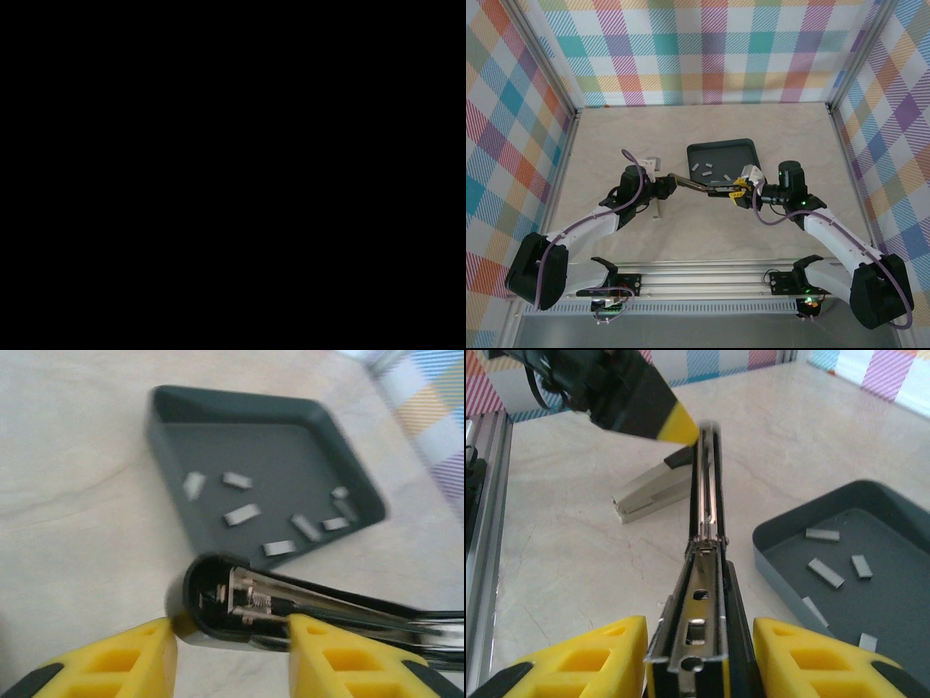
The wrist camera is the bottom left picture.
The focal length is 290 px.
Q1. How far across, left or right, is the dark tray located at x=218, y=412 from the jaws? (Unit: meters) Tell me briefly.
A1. Maybe 0.011 metres to the left.

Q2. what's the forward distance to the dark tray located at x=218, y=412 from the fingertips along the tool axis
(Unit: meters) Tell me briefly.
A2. 0.263 metres more.

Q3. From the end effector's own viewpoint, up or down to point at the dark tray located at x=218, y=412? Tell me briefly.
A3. Up from the camera's view.

